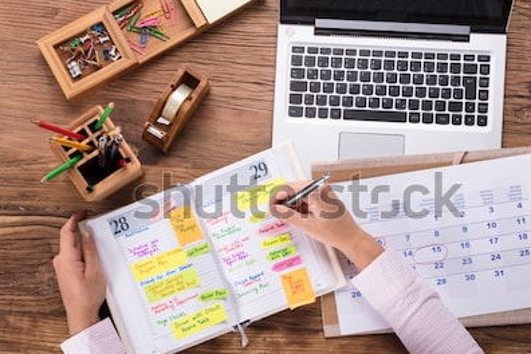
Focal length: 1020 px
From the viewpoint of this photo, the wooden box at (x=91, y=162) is 1.41 m away.
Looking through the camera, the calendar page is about 1.46 m away.
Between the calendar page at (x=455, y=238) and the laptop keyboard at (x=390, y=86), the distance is 0.24 m.
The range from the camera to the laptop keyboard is 1.49 m.
